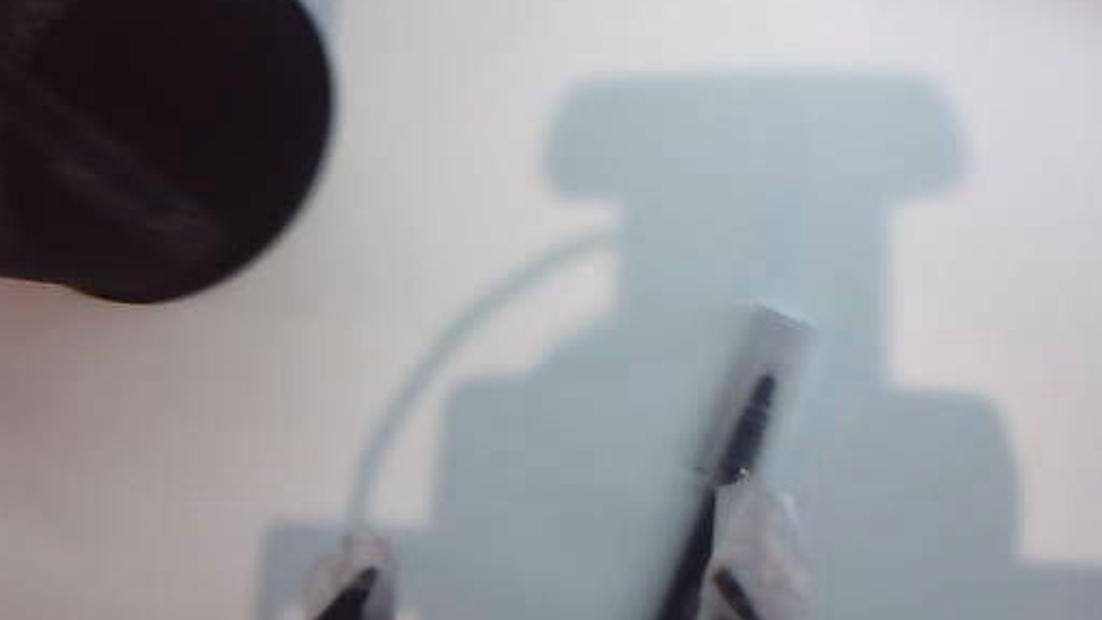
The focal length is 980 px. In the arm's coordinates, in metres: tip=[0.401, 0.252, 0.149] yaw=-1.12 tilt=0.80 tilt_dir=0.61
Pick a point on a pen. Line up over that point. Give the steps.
Pen: at (683, 582)
Where the gripper would land: (683, 514)
Error right in the picture ≈ 0.000 m
Error up in the picture ≈ -0.012 m
Picture right, in the arm's axes = (cos(yaw), sin(yaw)) = (cos(-1.12), sin(-1.12)) = (0.436, -0.900)
Picture up, in the arm's axes = (-sin(yaw), cos(yaw)) = (0.900, 0.436)
Move = error right · picture right + error up · picture up = 0.000 · (0.436, -0.900) + (-0.012) · (0.900, 0.436) = (-0.011, -0.005) m
Target = tip + move = (0.401, 0.252) + (-0.011, -0.005) = (0.390, 0.247) m
Distance to move = √((-0.011)² + (-0.005)²) = 0.012 m
Lined up already (within 0.02 m)? 0.012 < 0.02, so yes
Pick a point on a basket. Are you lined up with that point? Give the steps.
Basket: at (112, 104)
Where the gripper would land: (683, 514)
Error right in the picture ≈ -0.086 m
Error up in the picture ≈ 0.066 m
Picture right, in the arm's axes = (cos(yaw), sin(yaw)) = (cos(-1.12), sin(-1.12)) = (0.436, -0.900)
Picture up, in the arm's axes = (-sin(yaw), cos(yaw)) = (0.900, 0.436)
Move = error right · picture right + error up · picture up = -0.086 · (0.436, -0.900) + 0.066 · (0.900, 0.436) = (0.022, 0.106) m
Target = tip + move = (0.401, 0.252) + (0.022, 0.106) = (0.423, 0.358) m
Distance to move = √(0.022² + 0.106²) = 0.108 m
Lined up (within 0.02 m)? 0.108 ≥ 0.02, so no
